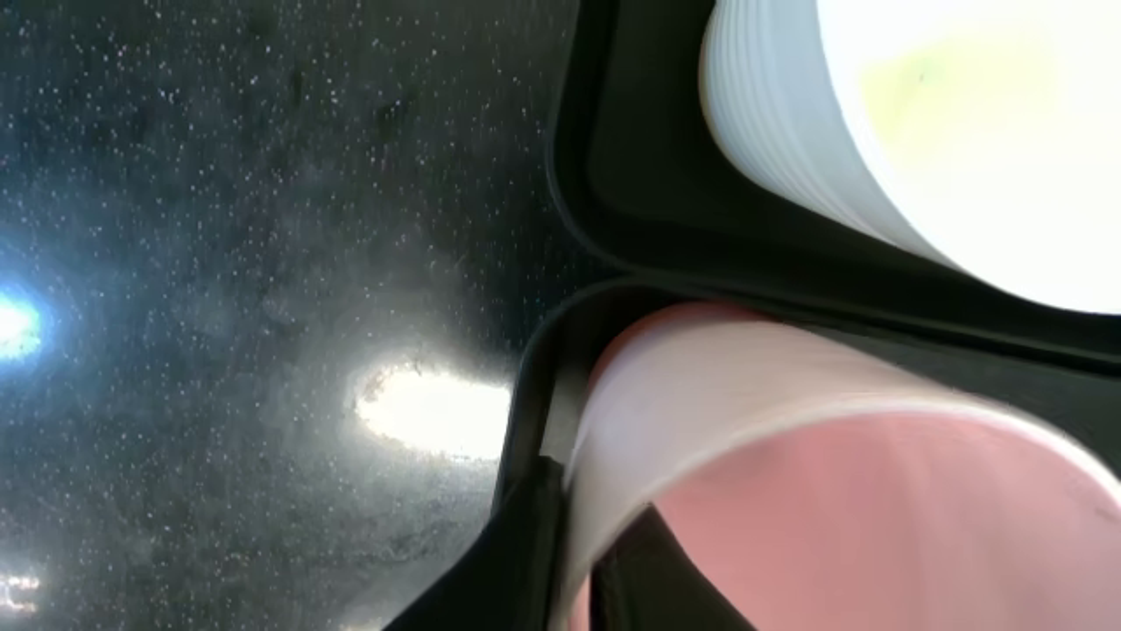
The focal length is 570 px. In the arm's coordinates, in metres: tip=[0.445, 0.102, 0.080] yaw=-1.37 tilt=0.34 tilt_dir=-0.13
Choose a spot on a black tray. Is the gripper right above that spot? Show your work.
Black tray: at (662, 211)
Where the gripper would land: (539, 425)
Offset right in the picture ~ 0.032 m
Offset up in the picture ~ 0.055 m
Picture right, in the arm's axes = (cos(yaw), sin(yaw)) = (cos(-1.37), sin(-1.37)) = (0.199, -0.980)
Picture up, in the arm's axes = (-sin(yaw), cos(yaw)) = (0.980, 0.199)
Move = offset right * picture right + offset up * picture up = 0.032 * (0.199, -0.980) + 0.055 * (0.980, 0.199) = (0.060, -0.020) m
New position = tip + move = (0.445, 0.102) + (0.060, -0.020) = (0.505, 0.082) m
Distance to move = sqrt(0.060**2 + (-0.020)**2) = 0.063 m
Lined up (within 0.02 m)? 0.063 >= 0.02, so no
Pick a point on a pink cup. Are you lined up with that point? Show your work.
Pink cup: at (878, 505)
Where the gripper would land: (539, 425)
Offset right in the picture ~ 0.072 m
Offset up in the picture ~ -0.008 m
Picture right, in the arm's axes = (cos(yaw), sin(yaw)) = (cos(-1.37), sin(-1.37)) = (0.199, -0.980)
Picture up, in the arm's axes = (-sin(yaw), cos(yaw)) = (0.980, 0.199)
Move = offset right * picture right + offset up * picture up = 0.072 * (0.199, -0.980) + (-0.008) * (0.980, 0.199) = (0.006, -0.072) m
New position = tip + move = (0.445, 0.102) + (0.006, -0.072) = (0.451, 0.030) m
Distance to move = sqrt(0.006**2 + (-0.072)**2) = 0.072 m
Lined up (within 0.02 m)? 0.072 >= 0.02, so no
